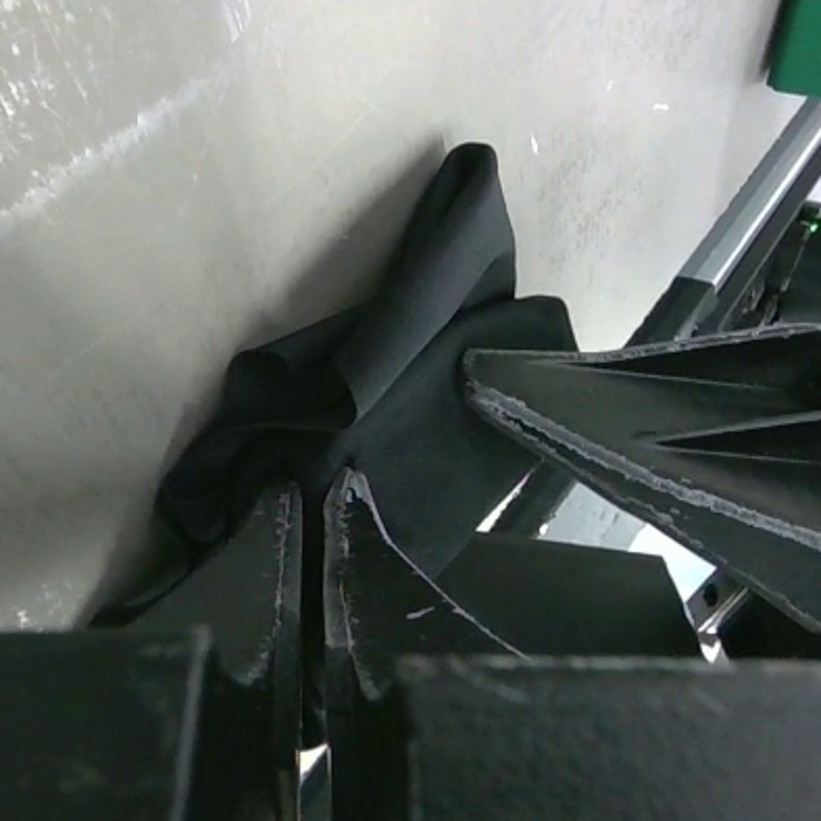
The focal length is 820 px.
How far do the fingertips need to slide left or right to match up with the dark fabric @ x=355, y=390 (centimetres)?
Right by 0.7cm.

